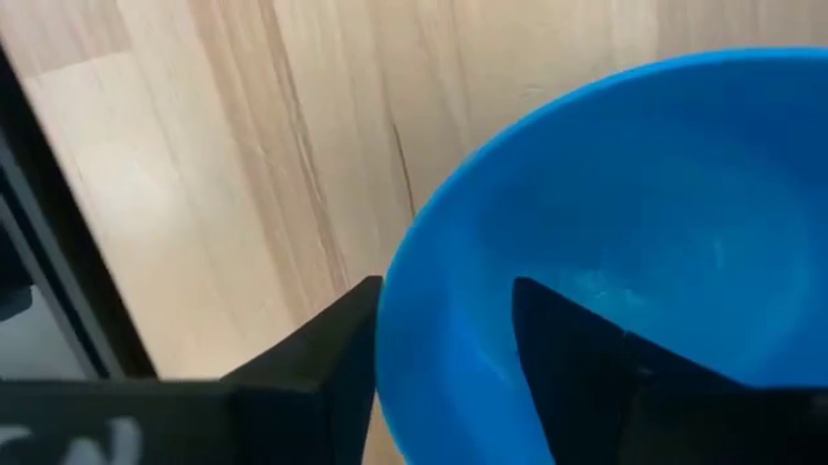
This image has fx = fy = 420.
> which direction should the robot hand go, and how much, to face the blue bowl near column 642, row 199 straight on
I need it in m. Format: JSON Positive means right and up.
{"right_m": 0.044, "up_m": 0.028}
